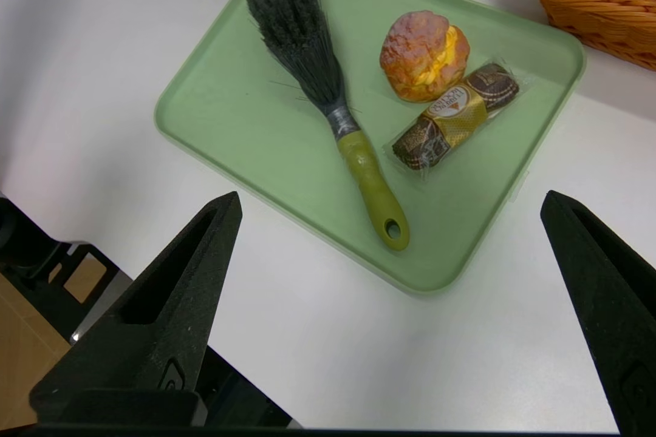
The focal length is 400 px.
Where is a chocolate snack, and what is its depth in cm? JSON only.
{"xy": [446, 125], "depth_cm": 32.6}
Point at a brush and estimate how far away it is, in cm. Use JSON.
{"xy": [292, 22], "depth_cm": 33.5}
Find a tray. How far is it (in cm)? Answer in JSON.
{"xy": [238, 116], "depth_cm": 42.2}
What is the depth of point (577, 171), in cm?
32.3
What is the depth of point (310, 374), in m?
0.33
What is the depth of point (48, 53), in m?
0.53
